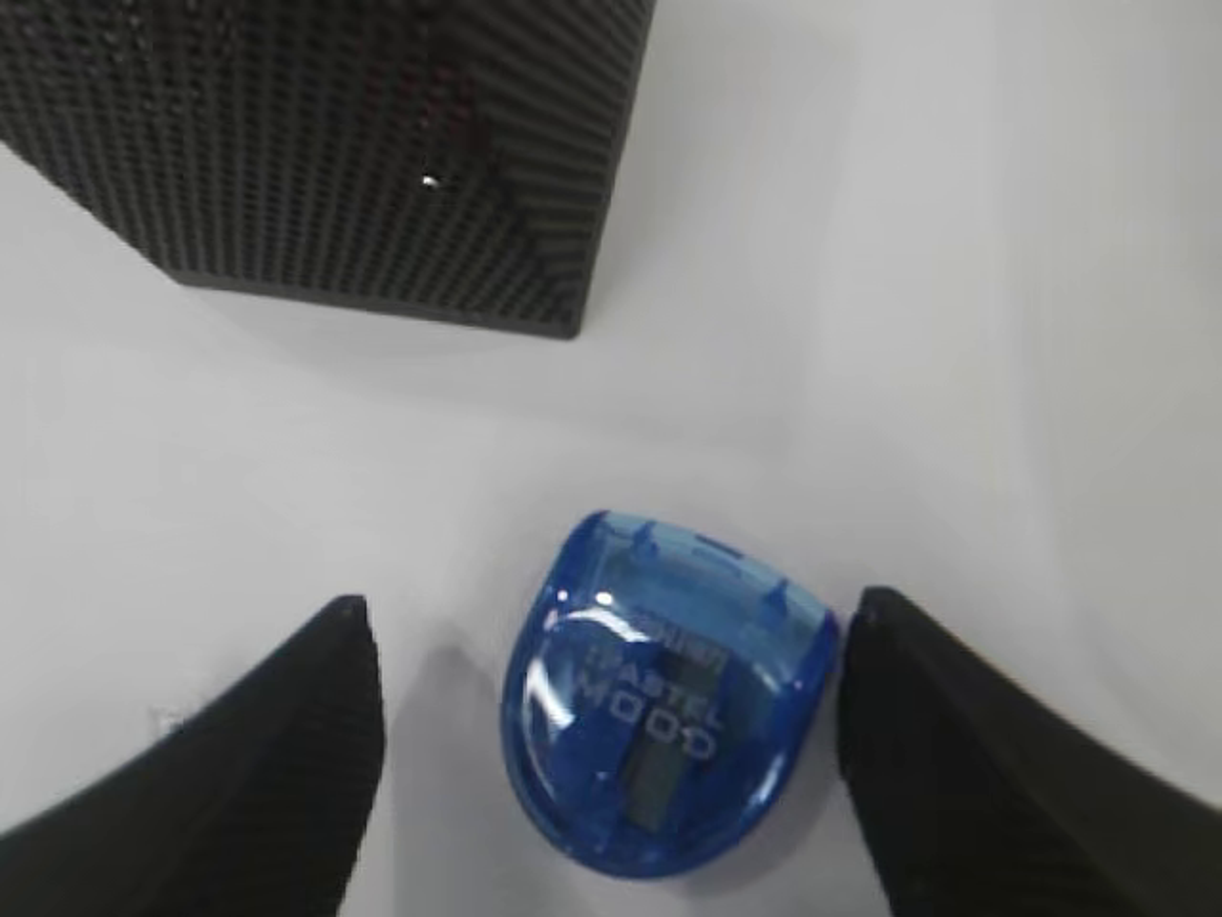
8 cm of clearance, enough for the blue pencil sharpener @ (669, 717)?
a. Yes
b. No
a. Yes
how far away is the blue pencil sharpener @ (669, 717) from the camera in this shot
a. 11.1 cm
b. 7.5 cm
a. 11.1 cm
